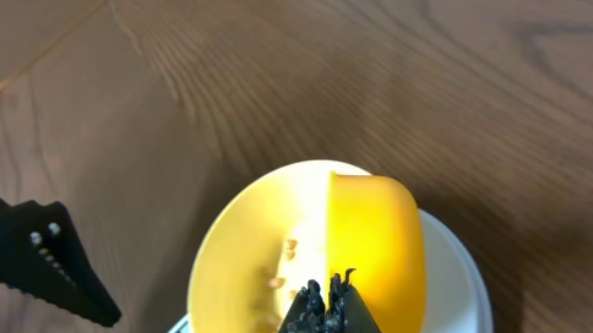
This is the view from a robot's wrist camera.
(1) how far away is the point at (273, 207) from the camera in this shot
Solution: ~0.236 m
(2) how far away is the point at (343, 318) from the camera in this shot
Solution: ~0.075 m
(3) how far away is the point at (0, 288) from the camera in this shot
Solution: ~0.431 m
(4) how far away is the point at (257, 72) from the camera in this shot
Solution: ~0.432 m
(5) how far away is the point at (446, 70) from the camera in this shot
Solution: ~0.317 m
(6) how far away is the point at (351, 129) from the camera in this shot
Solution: ~0.329 m
